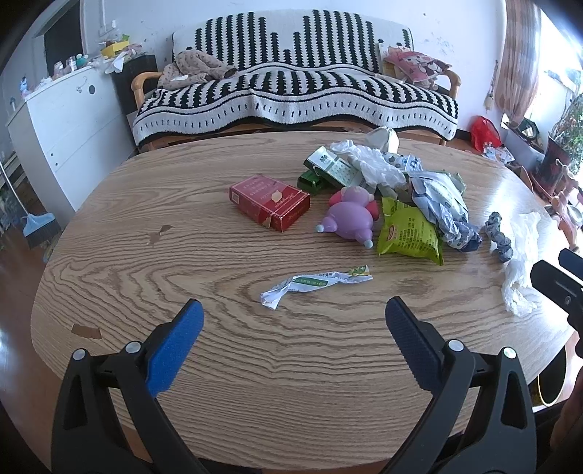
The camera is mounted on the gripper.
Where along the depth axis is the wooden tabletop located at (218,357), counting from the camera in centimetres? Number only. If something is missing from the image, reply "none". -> 17.0
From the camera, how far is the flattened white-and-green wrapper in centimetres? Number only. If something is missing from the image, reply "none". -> 20.7
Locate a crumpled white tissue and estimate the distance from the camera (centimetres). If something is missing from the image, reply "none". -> (375,164), 29.0cm
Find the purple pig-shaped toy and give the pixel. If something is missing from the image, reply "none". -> (351,217)
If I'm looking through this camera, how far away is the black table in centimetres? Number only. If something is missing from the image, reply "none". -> none
